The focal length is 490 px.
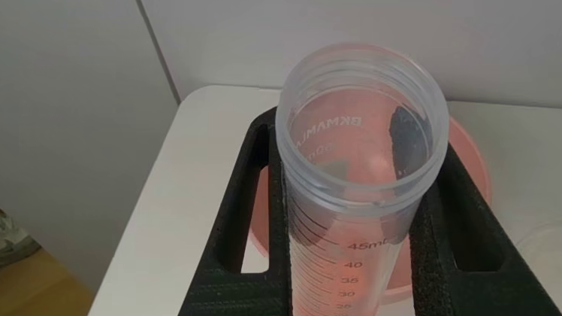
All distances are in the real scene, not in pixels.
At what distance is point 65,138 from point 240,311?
22.55 inches

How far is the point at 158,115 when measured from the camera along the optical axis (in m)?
0.515

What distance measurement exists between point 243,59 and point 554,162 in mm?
266

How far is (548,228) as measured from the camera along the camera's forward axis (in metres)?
0.334

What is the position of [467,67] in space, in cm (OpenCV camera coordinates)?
(15.1, -7.3, 38.0)

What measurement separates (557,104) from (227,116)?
283 millimetres

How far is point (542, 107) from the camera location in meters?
0.392

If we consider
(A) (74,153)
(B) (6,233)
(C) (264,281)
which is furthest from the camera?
(B) (6,233)

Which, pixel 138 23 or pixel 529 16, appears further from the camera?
pixel 138 23

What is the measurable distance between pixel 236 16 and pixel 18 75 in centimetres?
25.9

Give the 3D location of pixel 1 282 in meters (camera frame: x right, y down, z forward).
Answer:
(-0.692, 0.308, 1.242)

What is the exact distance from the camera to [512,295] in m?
0.073

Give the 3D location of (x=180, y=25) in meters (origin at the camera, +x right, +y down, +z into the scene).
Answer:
(-0.083, -0.110, 0.404)

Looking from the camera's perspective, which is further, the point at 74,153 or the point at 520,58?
the point at 74,153

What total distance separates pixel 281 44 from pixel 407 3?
0.358ft

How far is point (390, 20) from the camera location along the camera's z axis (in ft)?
1.180

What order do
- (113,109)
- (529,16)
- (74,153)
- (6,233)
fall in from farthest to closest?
(6,233)
(74,153)
(113,109)
(529,16)

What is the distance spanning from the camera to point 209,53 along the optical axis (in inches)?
16.66

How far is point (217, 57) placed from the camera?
0.427m

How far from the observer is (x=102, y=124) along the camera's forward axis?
1.796ft

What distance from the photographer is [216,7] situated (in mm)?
381

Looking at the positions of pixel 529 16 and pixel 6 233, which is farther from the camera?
pixel 6 233

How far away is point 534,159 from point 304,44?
0.203 metres
